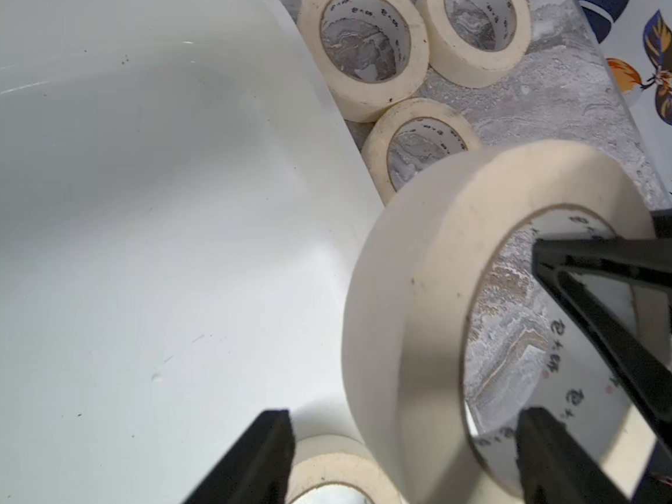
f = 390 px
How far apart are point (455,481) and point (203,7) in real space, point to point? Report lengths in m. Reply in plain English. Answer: Around 0.296 m, point to point.
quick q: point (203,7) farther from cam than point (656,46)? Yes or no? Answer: No.
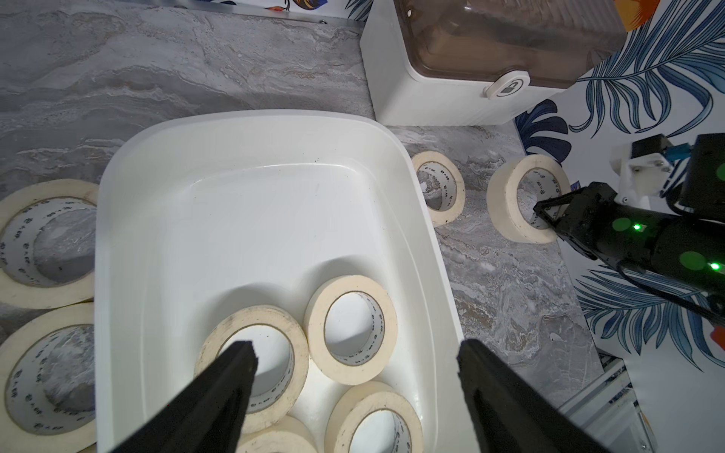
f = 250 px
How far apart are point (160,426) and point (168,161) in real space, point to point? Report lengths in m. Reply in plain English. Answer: Around 0.274 m, point to point.
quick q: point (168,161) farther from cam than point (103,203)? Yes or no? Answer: Yes.
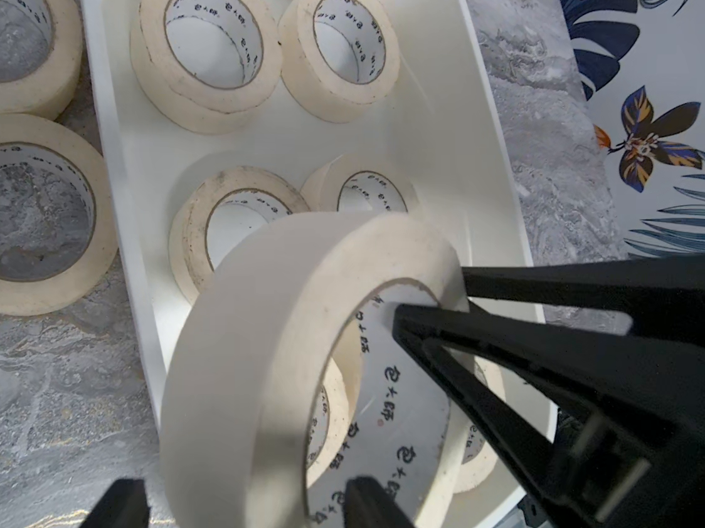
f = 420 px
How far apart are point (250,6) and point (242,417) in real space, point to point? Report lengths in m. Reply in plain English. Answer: Around 0.323 m, point to point.
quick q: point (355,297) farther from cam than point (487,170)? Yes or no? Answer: No.
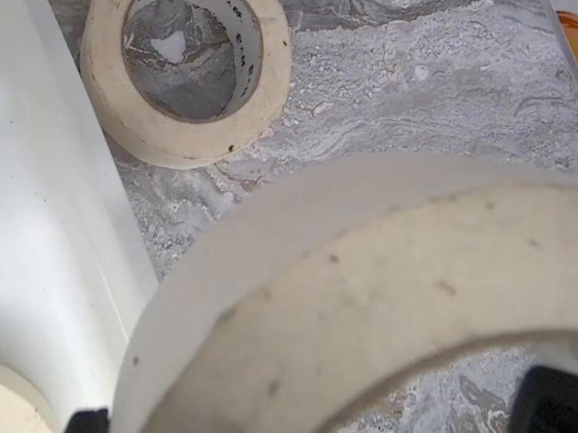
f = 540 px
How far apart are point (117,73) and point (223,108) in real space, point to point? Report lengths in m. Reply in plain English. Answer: Around 0.079 m, point to point.
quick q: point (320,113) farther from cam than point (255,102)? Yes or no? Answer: Yes.
